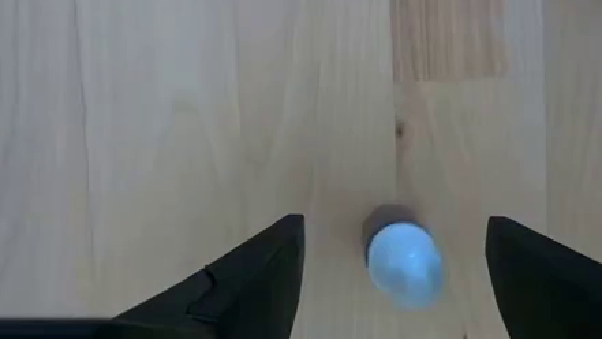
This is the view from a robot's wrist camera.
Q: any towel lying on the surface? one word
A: No
Q: depth check: the surface at (599, 49) vs the spot at (403, 259), which is farther
A: The surface at (599, 49)
Q: Need depth of the surface at (306, 17) from the camera.
A: 13.3 centimetres
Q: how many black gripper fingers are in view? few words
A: two
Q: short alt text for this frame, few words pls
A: Gripper over small pale rounded object on wood
Q: Distance between the surface at (306, 17) and the spot at (403, 259) please
A: 7.7 centimetres
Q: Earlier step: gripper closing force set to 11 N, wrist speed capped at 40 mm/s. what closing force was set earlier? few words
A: 11 N
Q: How far is the surface at (389, 282) from where the picture was taken?
A: 10.0 centimetres
